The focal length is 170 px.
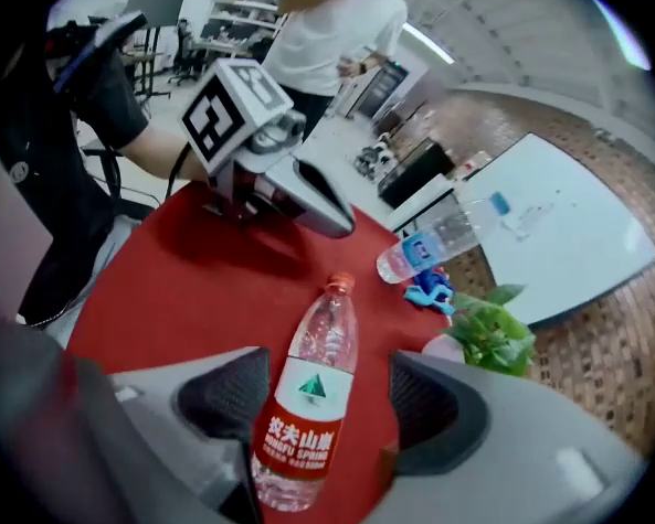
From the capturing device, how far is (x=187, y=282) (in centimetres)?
15.1

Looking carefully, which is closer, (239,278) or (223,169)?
(223,169)

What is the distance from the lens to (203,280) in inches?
6.41

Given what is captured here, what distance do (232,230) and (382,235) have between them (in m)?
0.305

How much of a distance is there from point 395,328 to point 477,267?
4.265ft

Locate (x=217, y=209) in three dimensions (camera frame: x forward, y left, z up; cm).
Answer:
(20.3, 15.2, 7.4)

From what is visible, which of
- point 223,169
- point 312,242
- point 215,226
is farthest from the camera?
point 312,242

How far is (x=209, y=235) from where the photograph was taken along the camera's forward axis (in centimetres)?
18.8

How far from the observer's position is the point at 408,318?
0.296 m

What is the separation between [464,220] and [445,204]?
154.1 centimetres

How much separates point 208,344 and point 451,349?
33.0 centimetres

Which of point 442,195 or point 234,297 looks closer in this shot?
point 234,297

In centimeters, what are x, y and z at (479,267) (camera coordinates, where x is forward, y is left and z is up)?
(102.2, -117.0, -3.2)

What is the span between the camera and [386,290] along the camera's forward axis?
0.299 m

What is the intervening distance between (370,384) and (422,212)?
171.8 cm

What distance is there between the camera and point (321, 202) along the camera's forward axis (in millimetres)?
164

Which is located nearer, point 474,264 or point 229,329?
point 229,329

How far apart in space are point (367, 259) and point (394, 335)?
5.76 inches

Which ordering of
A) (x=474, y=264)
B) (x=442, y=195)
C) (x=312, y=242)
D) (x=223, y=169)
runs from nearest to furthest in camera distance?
(x=223, y=169) < (x=312, y=242) < (x=474, y=264) < (x=442, y=195)

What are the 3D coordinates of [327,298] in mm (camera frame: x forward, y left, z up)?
(186, 0, -41)

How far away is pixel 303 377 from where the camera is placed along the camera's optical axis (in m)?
0.127

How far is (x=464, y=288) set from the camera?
1.081 meters

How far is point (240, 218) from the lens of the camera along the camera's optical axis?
20.0cm
